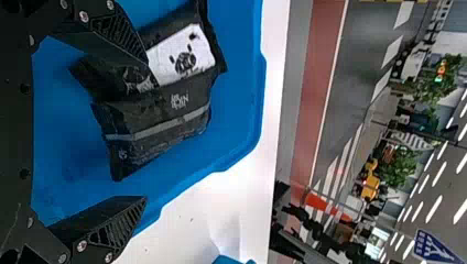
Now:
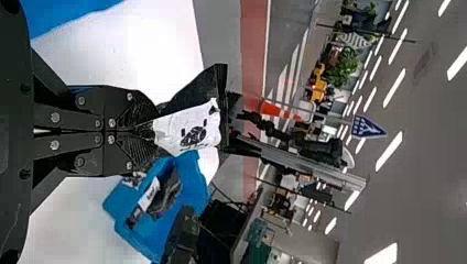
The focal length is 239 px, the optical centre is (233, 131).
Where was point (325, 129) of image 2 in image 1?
[375, 231]
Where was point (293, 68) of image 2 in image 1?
[344, 161]
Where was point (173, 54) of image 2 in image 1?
[252, 175]
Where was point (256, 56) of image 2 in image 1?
[307, 146]
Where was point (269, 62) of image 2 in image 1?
[320, 152]
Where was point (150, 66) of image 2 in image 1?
[231, 188]
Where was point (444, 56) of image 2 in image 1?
out of view
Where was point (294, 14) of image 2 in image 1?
[349, 111]
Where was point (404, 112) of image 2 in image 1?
out of view
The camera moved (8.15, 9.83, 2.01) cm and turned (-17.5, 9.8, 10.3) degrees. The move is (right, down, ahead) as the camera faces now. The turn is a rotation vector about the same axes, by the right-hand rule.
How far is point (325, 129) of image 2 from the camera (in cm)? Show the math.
In image 1: (375, 231)
Lens distortion: small
Without the rotation = (375, 231) rotated by (17.5, -9.8, -10.3) degrees = (325, 129)
Shift in x = 325 - 325 = 0 px, too small to triangulate
Depth by eye ≈ 1027.4 cm
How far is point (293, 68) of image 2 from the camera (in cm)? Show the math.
In image 1: (344, 161)
Lens distortion: small
Without the rotation = (344, 161) rotated by (17.5, -9.8, -10.3) degrees = (296, 72)
Shift in y = 72 - 68 = 4 px, too small to triangulate
Depth by eye ≈ 612.0 cm
